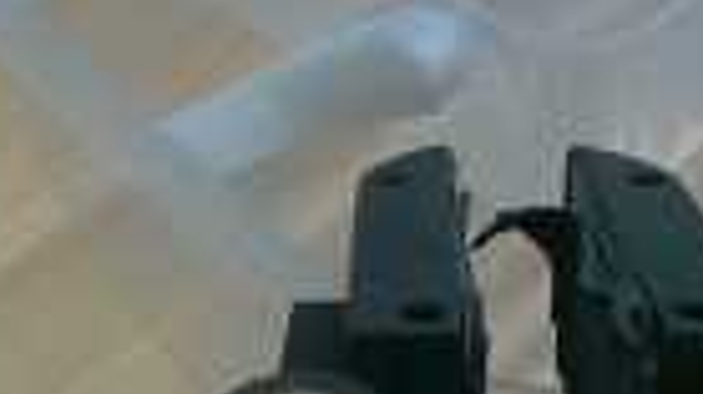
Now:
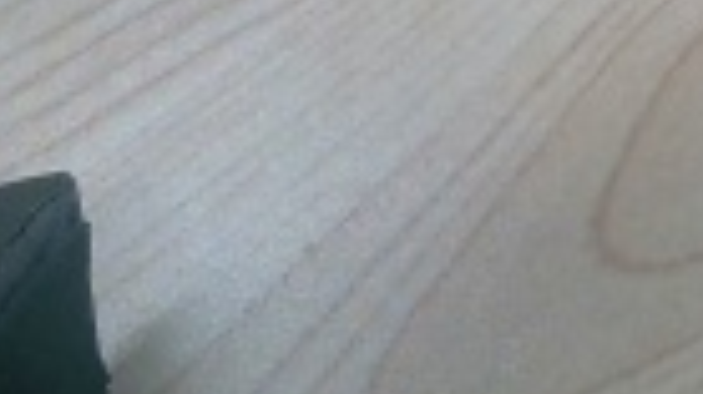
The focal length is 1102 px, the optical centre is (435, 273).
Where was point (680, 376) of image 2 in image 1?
out of view
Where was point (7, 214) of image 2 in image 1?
on the gripper
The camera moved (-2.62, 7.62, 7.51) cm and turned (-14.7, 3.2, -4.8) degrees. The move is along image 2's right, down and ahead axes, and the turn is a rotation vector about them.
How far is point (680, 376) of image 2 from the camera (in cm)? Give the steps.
Match in image 1: out of view, so can't triangulate
Depth ≈ 10.5 cm
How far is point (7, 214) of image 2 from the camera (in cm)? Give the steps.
Match in image 1: it moves with the camera, so can't triangulate
Depth ≈ 8.0 cm
